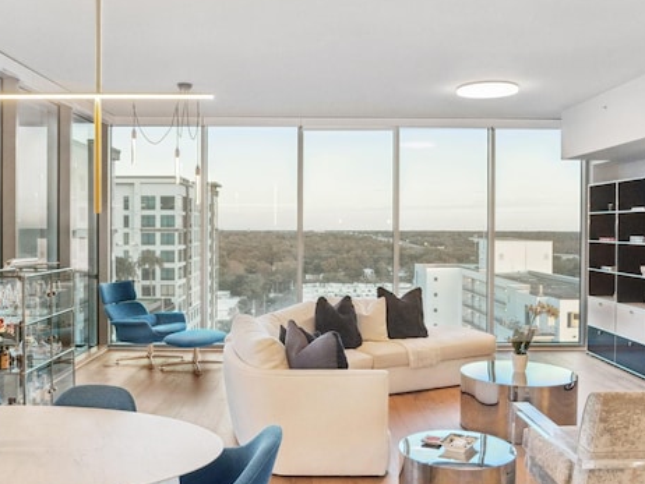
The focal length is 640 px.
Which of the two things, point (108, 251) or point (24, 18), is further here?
point (108, 251)

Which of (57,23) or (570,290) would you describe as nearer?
(57,23)

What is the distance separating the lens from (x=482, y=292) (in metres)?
7.74

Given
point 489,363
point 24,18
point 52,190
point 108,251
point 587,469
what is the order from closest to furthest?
point 587,469
point 24,18
point 489,363
point 52,190
point 108,251

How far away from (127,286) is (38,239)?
1428mm

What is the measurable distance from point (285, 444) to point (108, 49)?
3.02 metres

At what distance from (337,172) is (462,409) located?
3705 mm

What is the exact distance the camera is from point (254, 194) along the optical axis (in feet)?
25.1

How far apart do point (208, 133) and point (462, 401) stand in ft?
14.7

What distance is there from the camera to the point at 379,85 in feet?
18.9

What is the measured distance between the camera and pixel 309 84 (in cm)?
575

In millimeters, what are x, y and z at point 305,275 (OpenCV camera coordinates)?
(-207, 400, 7682)

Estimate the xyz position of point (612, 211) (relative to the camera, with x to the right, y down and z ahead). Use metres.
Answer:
(3.12, -0.33, 6.89)

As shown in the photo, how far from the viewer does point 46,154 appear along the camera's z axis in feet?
20.0

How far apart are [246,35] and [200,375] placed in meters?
3.46

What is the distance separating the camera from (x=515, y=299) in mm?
7659

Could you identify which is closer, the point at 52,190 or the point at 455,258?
the point at 52,190

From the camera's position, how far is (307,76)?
5429 mm

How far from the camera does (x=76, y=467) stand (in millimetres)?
2106

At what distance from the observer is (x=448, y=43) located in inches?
175

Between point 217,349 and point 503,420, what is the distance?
3.91m

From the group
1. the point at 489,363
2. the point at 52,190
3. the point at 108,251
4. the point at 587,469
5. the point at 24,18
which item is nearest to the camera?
the point at 587,469

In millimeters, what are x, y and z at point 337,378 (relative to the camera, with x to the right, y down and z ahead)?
(86, 800, 3765)
